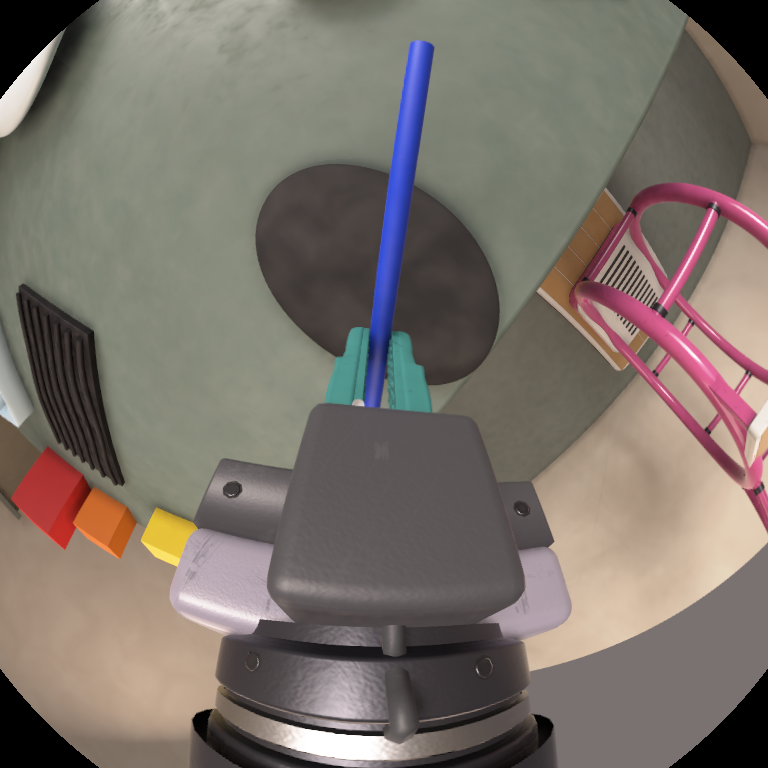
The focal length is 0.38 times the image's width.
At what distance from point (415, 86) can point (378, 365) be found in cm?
14.9

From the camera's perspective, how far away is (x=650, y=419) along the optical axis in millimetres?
1087

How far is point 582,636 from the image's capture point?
0.82 metres

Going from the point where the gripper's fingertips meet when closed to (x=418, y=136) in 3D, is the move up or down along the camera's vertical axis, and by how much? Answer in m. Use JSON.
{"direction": "up", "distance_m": 0.088}

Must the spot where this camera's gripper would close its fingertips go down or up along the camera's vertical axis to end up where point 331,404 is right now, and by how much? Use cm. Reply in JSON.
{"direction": "down", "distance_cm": 2.8}

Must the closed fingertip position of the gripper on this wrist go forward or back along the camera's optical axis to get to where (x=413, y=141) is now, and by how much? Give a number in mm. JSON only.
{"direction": "back", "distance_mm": 70}

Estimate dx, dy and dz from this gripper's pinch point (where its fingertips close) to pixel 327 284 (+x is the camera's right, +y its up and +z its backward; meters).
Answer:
(-0.052, 0.073, -0.099)

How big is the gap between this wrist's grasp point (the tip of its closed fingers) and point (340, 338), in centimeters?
14.4

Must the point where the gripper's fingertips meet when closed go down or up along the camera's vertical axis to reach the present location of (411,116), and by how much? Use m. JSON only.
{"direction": "up", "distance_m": 0.095}

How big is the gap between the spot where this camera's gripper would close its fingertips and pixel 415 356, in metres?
0.15

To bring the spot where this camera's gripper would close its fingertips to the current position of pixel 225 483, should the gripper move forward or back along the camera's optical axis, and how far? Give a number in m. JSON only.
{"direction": "back", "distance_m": 0.111}

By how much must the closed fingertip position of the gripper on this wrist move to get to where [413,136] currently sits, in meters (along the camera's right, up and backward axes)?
(0.016, 0.086, 0.072)

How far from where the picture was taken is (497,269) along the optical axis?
0.912ft

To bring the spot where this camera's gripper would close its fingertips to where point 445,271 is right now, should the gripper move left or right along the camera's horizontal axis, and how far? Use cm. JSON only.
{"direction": "right", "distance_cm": 6.2}

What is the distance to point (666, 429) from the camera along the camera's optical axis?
38.25 inches

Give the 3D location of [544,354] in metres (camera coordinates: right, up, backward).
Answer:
(0.751, 0.138, -1.201)

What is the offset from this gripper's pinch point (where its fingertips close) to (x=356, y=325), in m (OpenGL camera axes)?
(-0.025, 0.036, -0.125)

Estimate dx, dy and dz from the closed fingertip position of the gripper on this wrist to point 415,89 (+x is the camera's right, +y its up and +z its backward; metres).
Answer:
(0.017, 0.108, 0.087)
